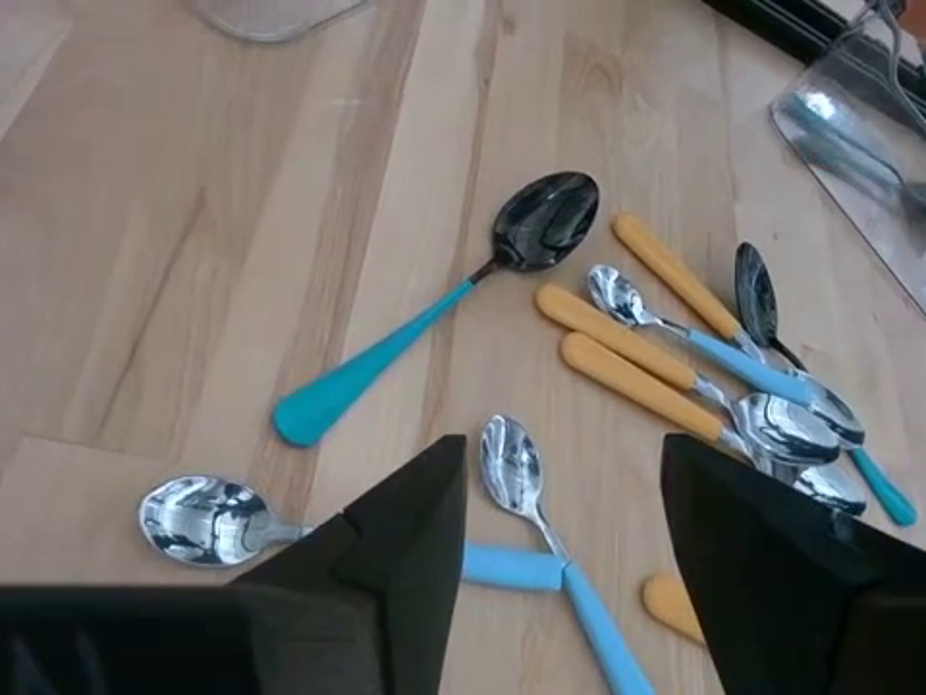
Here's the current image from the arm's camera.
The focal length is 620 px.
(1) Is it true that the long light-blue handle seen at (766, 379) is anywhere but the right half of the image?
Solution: No.
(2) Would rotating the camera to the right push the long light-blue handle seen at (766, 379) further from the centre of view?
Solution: No.
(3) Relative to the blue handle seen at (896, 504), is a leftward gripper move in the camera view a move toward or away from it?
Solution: Away from.
